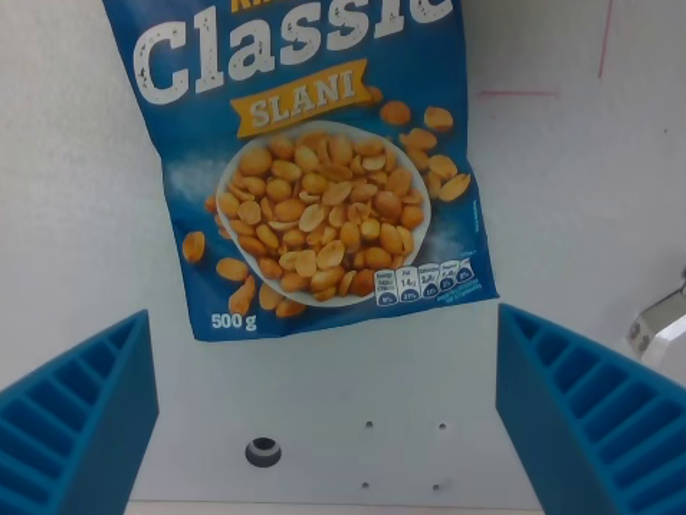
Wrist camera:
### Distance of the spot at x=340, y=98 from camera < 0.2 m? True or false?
false

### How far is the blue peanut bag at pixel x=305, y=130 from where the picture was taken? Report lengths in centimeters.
38.4 cm

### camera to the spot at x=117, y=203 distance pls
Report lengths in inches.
17.6 in

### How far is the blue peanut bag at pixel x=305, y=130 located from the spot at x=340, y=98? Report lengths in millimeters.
21 mm

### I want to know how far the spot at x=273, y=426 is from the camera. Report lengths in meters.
0.512 m

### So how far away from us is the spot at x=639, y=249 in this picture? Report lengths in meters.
0.460 m

